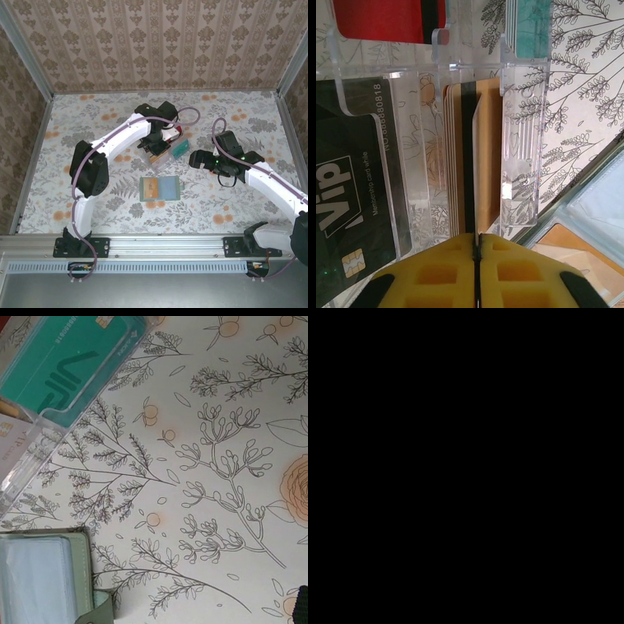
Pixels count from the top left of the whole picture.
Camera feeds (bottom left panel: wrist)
sideways move needed to align with the card holder at (41, 600)? A rough figure will do. Answer: Taken left-right from the claw, the card holder at (41, 600) is located 7 cm to the left.
Would a move to the left bring the gripper in line with the teal card at (74, 354)? Reply YES or NO. Answer: YES
How far above or below the gripper's pointing line does the teal card at (74, 354) sit in the in-hand camera? A rough figure will do. Answer: In the eye-in-hand camera, the up/down gap between the gripper's aim and the teal card at (74, 354) is 6 cm up.
